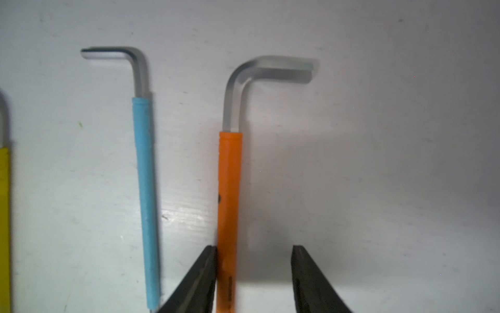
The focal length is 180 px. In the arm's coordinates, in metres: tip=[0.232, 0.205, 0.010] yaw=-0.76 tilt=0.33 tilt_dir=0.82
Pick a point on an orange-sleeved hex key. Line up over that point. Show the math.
Orange-sleeved hex key: pixel (287, 68)
Where the gripper would land: (251, 247)
Offset right in the picture ≈ 0.017 m
Offset up in the picture ≈ 0.092 m
Picture right, in the arm's axes = (cos(yaw), sin(yaw)) = (cos(-0.76), sin(-0.76)) = (0.725, -0.689)
Picture up, in the arm's axes = (-sin(yaw), cos(yaw)) = (0.689, 0.725)
Move = offset right × picture right + offset up × picture up = 0.017 × (0.725, -0.689) + 0.092 × (0.689, 0.725) = (0.076, 0.055) m
Goal = tip + move = (0.232, 0.205) + (0.076, 0.055) = (0.308, 0.260) m
Distance to move = √(0.076² + 0.055²) = 0.094 m
Lined up to begin with (within 0.02 m)? 0.094 ≥ 0.02, so no
